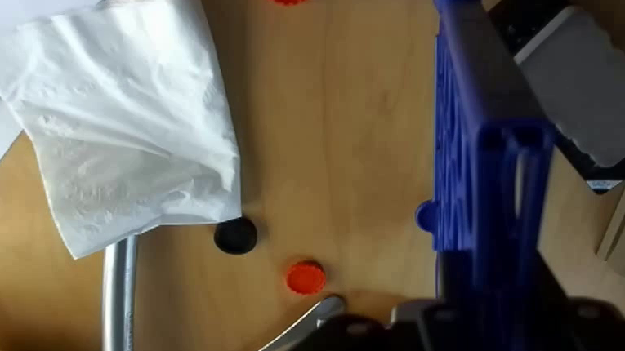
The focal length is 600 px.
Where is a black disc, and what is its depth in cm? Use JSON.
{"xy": [236, 236], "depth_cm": 44.1}
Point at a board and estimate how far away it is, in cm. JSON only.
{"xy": [488, 82], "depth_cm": 14.5}
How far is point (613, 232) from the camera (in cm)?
47.6
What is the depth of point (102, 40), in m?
0.343
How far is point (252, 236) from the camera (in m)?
0.443
